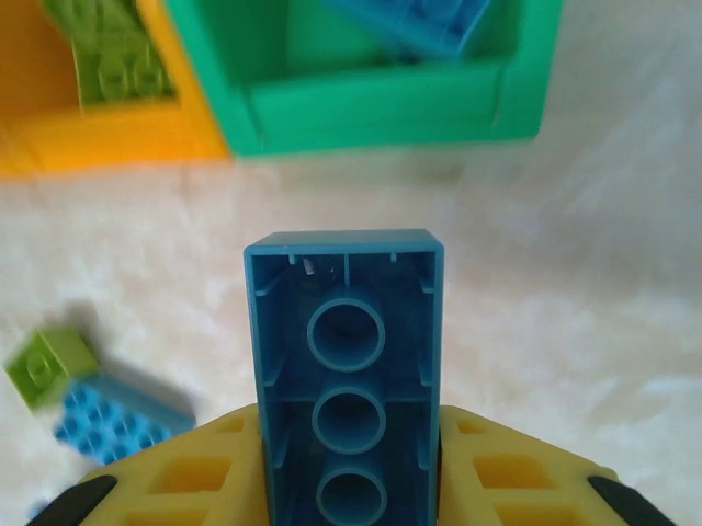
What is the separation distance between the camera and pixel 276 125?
0.169 metres

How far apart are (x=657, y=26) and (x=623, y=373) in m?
0.137

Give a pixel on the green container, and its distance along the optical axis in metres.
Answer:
(384, 110), 0.157 metres

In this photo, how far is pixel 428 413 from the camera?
7.8 centimetres

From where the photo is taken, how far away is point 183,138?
0.182 meters

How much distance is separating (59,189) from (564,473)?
0.932 ft

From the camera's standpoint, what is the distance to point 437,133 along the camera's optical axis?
0.158m

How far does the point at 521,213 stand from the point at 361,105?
79 millimetres

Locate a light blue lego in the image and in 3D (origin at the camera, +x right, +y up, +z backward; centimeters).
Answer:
[346, 363], at (-0.1, -1.8, -8.0)

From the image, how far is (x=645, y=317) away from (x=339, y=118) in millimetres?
140

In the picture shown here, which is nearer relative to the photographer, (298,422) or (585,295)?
(298,422)

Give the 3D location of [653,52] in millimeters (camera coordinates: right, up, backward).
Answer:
(119, 85, -169)

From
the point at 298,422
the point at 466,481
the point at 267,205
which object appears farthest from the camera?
the point at 267,205

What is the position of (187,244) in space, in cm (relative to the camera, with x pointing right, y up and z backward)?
(-8.5, 1.2, -22.3)

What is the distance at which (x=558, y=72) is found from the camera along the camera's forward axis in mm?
178

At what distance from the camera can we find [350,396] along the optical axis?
91mm

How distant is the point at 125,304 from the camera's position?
0.760 ft

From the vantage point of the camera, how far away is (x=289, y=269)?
3.45 inches

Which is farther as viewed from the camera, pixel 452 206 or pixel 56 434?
pixel 56 434
